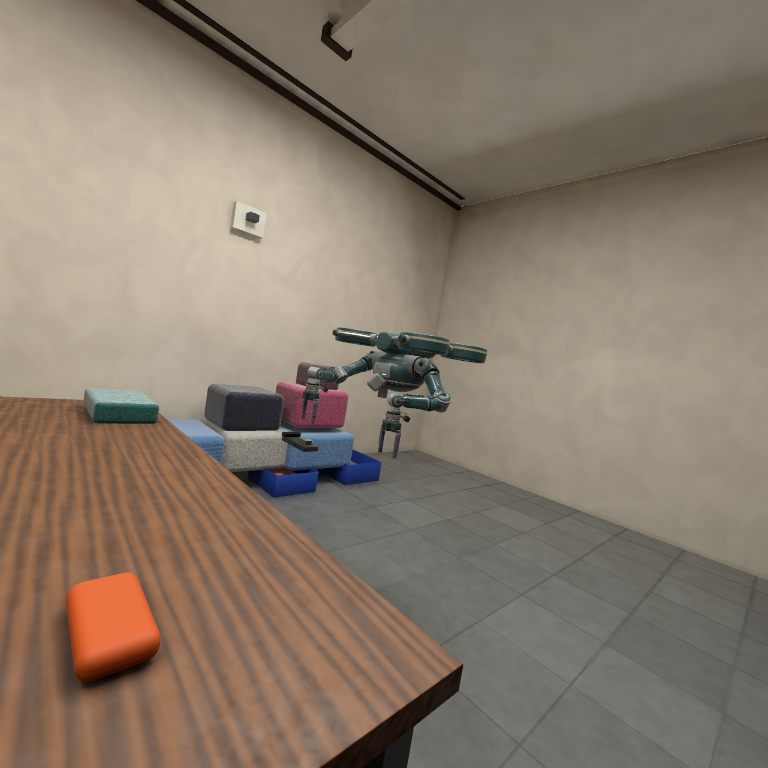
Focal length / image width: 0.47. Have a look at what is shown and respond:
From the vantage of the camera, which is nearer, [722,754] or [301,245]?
[722,754]

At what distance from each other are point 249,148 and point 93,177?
1.451 metres

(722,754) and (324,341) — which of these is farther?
(324,341)

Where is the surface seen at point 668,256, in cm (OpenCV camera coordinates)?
(302.1, -135.4, 408.6)

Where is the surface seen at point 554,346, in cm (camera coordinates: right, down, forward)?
(216.5, -47.6, 488.7)

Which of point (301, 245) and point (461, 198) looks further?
point (461, 198)

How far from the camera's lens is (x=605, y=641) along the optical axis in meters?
2.167

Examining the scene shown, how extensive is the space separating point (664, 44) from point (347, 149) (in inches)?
123.06

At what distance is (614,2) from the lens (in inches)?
102.54

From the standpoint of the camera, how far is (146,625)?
565 millimetres

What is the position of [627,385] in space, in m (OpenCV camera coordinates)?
(2.700, 0.017, 4.267)

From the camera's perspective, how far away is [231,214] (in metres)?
3.886

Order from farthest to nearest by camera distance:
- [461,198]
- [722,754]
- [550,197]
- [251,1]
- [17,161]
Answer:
[461,198] → [550,197] → [251,1] → [17,161] → [722,754]

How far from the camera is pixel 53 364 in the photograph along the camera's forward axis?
123.52 inches

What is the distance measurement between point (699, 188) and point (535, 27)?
2.442 m

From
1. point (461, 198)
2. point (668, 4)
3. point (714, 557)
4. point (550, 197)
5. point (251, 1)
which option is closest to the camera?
point (668, 4)

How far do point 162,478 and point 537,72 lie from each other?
413.4 cm

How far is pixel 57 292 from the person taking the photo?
308.8cm

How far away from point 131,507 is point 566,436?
4694 millimetres

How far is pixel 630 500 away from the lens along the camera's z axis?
416.1 centimetres

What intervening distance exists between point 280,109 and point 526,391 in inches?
171.49

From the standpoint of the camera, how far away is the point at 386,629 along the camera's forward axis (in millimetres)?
703

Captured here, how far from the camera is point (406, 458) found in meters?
5.698
